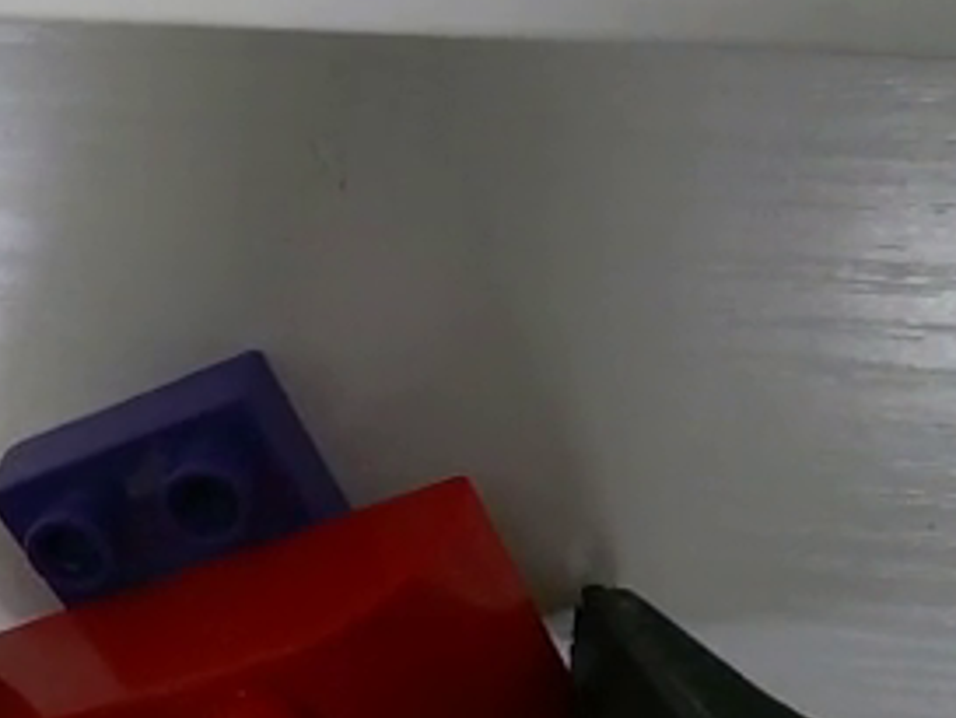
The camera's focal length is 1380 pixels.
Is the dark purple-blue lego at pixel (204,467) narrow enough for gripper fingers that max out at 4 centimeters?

Yes.

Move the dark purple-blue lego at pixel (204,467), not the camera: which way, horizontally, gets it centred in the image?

Right.

